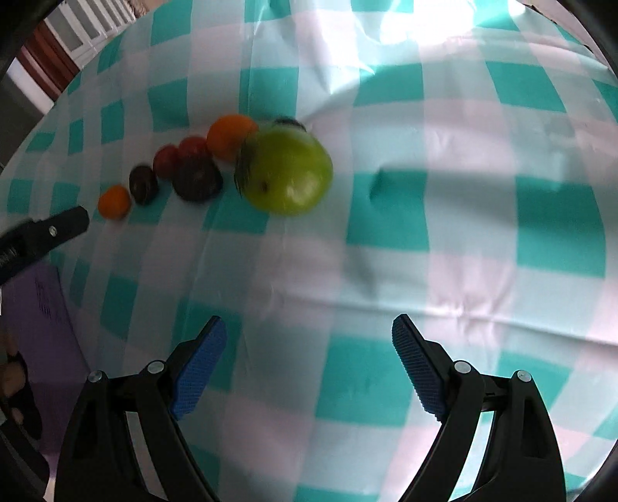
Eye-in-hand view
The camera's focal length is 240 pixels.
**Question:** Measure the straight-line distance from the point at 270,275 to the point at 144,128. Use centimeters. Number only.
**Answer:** 24.0

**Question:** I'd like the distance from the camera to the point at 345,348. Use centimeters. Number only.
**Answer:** 14.0

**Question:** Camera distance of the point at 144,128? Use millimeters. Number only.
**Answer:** 201

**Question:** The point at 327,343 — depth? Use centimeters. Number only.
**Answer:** 14.3

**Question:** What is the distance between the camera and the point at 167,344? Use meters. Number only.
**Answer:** 0.158

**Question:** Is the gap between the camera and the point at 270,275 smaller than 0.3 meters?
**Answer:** Yes.

